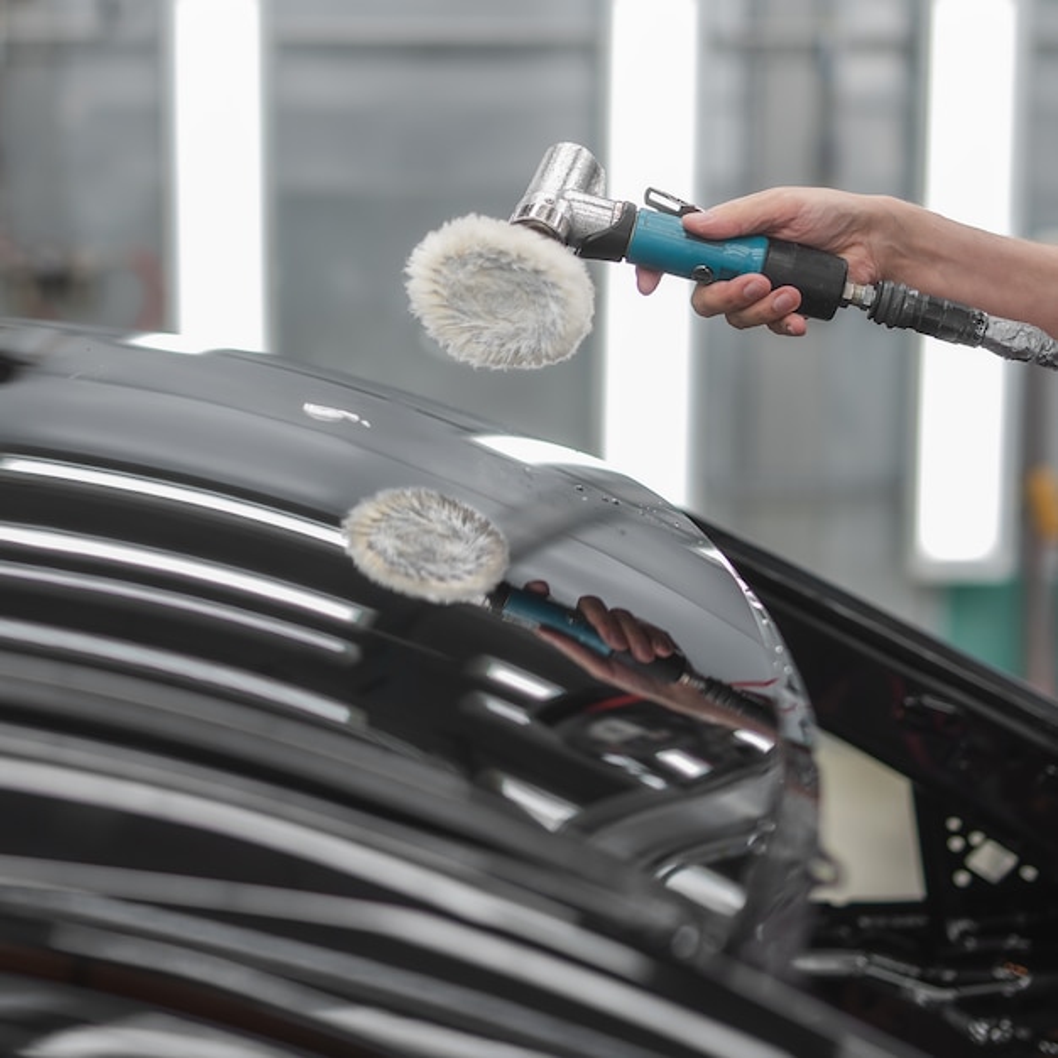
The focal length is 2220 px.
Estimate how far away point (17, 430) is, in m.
1.31
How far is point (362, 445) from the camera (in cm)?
140.3
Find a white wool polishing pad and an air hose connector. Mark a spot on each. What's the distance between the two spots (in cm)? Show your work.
White wool polishing pad: pixel (499, 293), depth: about 140.1 cm
Air hose connector: pixel (925, 313), depth: about 149.1 cm
Difference in the image plane: about 28.5 cm
Depth difference = 149.1 - 140.1 = 9.0 cm
Straight-line distance = sqrt(difference in the image plane^2 + depth difference^2) = sqrt(28.5^2 + 9.0^2) = 29.9 cm
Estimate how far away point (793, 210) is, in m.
1.50
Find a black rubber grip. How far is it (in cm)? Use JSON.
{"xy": [808, 276], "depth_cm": 145.6}
